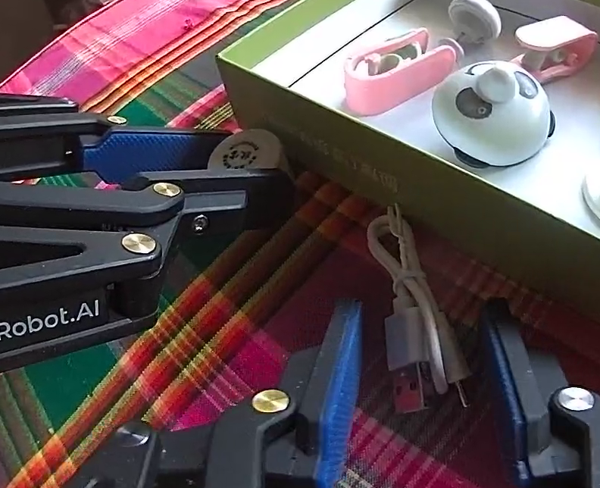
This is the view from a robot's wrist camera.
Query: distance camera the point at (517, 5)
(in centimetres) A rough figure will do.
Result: 19 cm
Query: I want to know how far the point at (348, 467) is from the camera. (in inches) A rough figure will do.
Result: 4 in
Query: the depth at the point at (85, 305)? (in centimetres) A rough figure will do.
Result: 8 cm
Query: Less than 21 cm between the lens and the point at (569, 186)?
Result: yes
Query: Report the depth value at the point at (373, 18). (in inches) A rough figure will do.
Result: 8 in
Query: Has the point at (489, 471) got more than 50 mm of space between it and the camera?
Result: yes
